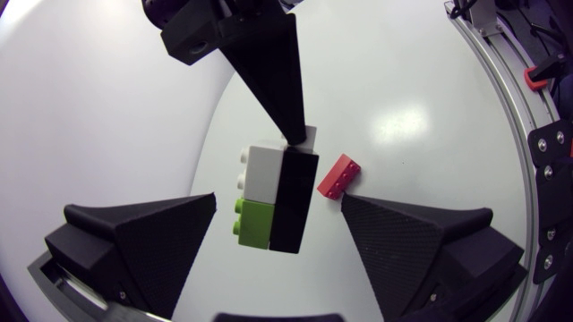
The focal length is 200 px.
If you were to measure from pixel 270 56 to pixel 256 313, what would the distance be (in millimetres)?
398

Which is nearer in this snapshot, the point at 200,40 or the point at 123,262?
the point at 123,262

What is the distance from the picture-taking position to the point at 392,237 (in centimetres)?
5.9

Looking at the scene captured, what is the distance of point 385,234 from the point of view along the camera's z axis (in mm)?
64

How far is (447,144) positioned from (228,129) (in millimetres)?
596

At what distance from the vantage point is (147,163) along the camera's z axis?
2.012 ft

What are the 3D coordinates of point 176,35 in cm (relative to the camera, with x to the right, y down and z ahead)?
(-7.8, -8.6, 12.8)

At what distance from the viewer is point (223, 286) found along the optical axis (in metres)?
0.367

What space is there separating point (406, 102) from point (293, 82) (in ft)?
0.732

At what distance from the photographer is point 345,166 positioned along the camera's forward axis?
0.261 meters

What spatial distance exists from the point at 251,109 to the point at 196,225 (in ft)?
1.750

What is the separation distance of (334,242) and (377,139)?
161 mm

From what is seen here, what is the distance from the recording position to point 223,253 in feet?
1.359

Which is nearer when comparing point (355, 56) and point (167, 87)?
point (355, 56)

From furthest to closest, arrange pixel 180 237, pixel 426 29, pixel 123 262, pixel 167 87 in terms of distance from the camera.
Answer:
pixel 167 87
pixel 426 29
pixel 180 237
pixel 123 262

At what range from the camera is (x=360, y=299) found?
0.187 m

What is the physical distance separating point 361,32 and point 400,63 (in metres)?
0.156

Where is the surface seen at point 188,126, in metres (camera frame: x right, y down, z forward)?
(-0.356, -0.076, 0.765)

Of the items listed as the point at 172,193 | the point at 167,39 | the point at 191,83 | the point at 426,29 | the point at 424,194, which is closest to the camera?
the point at 167,39

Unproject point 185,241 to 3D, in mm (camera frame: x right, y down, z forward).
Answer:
(-38, 40, 73)

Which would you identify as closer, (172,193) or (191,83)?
(172,193)

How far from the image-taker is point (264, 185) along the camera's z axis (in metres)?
0.115

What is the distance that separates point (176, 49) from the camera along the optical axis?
0.134m
